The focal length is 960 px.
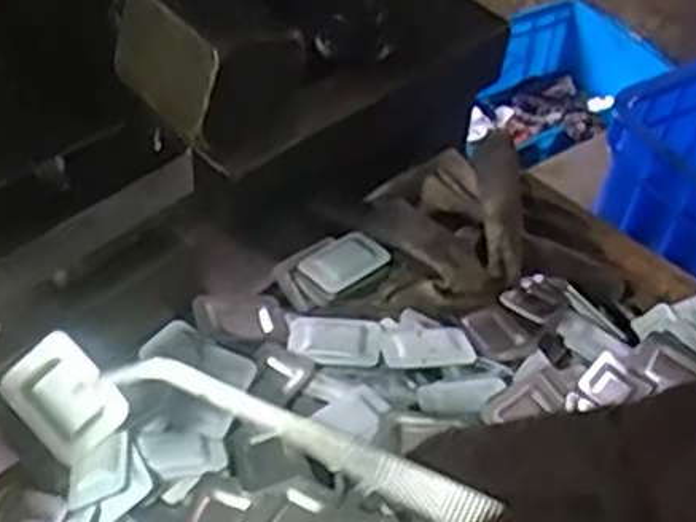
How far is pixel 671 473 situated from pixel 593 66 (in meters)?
1.599

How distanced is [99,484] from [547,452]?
0.175 metres

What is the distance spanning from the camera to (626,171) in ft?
2.256

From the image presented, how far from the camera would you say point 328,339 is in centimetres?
42.6

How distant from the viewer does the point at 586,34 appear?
174.4cm

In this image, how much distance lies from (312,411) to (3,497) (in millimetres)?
125

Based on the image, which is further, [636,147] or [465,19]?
[636,147]

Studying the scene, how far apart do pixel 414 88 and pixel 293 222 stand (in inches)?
3.93

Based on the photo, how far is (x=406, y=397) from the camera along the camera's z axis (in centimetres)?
39.9

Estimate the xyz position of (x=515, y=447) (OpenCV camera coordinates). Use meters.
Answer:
(0.051, 0.057, 0.295)

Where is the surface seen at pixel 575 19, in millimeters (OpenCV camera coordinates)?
(411, -435, 1741)

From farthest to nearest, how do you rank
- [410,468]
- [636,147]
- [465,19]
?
[636,147] → [465,19] → [410,468]

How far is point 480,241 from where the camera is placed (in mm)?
438

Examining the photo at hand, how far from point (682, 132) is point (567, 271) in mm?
286

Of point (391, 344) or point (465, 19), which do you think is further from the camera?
point (465, 19)

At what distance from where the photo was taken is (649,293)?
481mm

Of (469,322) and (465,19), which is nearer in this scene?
(469,322)

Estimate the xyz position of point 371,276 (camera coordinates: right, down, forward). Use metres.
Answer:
(0.011, 0.007, 0.450)

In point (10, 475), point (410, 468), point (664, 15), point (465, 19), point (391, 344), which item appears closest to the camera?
point (410, 468)

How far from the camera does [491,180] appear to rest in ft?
1.435

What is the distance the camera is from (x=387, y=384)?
40.5 centimetres

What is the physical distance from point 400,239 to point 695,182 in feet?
0.964

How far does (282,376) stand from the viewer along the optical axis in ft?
1.342
